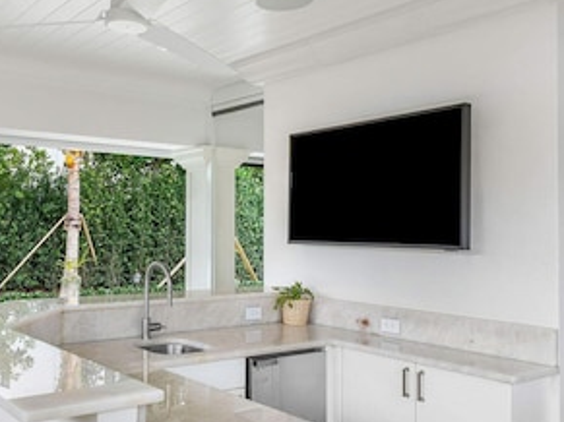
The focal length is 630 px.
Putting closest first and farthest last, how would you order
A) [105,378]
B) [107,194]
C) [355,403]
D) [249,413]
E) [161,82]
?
1. [105,378]
2. [249,413]
3. [355,403]
4. [161,82]
5. [107,194]

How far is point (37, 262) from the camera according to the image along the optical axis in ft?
30.0

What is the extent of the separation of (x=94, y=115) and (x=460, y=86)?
266 centimetres

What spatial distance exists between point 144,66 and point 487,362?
9.75 ft

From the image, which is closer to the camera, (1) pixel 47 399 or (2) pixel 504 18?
(1) pixel 47 399

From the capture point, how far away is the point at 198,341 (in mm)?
3258

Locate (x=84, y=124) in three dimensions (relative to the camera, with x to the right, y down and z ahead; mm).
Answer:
(-1498, -652, 4599)

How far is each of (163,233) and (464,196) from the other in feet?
24.2

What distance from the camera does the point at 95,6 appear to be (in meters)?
3.21

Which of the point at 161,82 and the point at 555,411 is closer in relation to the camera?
the point at 555,411

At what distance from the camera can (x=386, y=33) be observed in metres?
3.51

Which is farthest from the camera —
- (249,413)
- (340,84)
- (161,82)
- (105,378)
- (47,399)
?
(161,82)

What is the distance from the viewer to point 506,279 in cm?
313

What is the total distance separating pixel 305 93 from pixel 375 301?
4.46ft

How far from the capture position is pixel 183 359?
9.35 ft

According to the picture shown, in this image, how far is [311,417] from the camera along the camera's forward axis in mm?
3309

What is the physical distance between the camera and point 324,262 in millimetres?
3975

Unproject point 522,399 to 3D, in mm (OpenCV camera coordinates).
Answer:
(960, 780, 2780)

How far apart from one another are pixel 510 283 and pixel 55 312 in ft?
7.08

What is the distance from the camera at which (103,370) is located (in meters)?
1.56

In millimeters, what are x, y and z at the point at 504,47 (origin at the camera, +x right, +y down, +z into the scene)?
(993, -749, 3152)

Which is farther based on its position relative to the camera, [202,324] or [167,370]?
[202,324]

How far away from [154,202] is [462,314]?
7287 millimetres
